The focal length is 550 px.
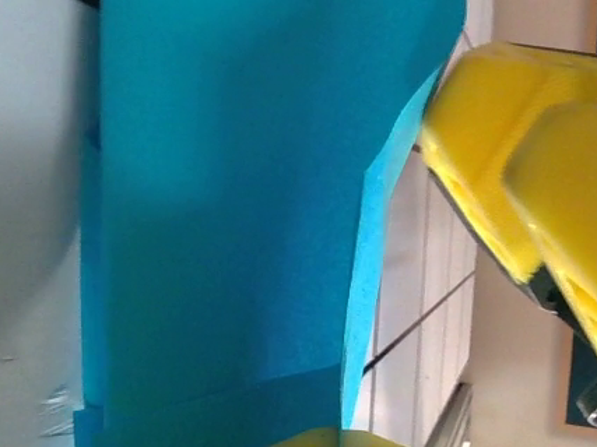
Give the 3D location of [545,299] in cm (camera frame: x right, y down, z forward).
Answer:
(6.9, 2.1, 15.0)

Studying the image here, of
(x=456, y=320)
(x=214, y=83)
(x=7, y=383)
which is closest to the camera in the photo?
(x=7, y=383)

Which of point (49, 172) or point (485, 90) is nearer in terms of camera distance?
point (49, 172)

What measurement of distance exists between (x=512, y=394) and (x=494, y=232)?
0.594 metres

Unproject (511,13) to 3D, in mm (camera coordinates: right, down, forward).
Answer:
(243, -240, 632)

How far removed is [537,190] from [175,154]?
58 mm

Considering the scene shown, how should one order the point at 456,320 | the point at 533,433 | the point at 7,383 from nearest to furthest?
the point at 7,383 → the point at 456,320 → the point at 533,433

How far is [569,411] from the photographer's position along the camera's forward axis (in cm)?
62.1

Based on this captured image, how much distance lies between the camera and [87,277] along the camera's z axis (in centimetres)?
8.6

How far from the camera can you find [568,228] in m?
0.080

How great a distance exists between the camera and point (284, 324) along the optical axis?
0.359 ft

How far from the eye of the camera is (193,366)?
98mm

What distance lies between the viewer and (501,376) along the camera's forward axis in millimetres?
648

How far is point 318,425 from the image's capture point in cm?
10.4

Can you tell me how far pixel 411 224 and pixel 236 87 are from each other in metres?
0.205

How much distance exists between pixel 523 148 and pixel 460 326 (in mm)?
464

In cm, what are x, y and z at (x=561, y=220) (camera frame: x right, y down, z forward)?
(3.9, -0.1, 8.0)

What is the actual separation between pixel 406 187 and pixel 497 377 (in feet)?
1.521

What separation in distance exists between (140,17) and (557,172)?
0.223 feet

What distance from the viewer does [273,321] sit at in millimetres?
108

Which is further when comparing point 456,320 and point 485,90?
point 456,320

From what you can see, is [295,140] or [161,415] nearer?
[161,415]

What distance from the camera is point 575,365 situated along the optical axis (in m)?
0.614
